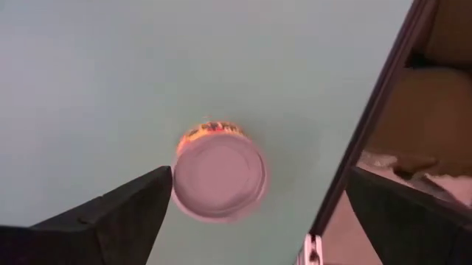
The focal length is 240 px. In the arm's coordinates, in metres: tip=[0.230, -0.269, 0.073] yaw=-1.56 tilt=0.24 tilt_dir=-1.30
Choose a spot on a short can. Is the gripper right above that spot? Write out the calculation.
Short can: at (220, 179)
Going straight down, the gripper lands at: (237, 144)
Error right in the image: about -0.011 m
Error up in the image: about -0.023 m
Image right, in the arm's axes = (cos(yaw), sin(yaw)) = (cos(-1.56), sin(-1.56)) = (0.011, -1.000)
Image up, in the arm's axes = (-sin(yaw), cos(yaw)) = (1.000, 0.011)
Move = error right * image right + error up * image up = -0.011 * (0.011, -1.000) + (-0.023) * (1.000, 0.011) = (-0.023, 0.011) m
New position = tip + move = (0.230, -0.269) + (-0.023, 0.011) = (0.207, -0.258) m
Distance to move = sqrt((-0.023)^2 + 0.011^2) = 0.025 m
Lined up (within 0.02 m)? 0.025 >= 0.02, so no
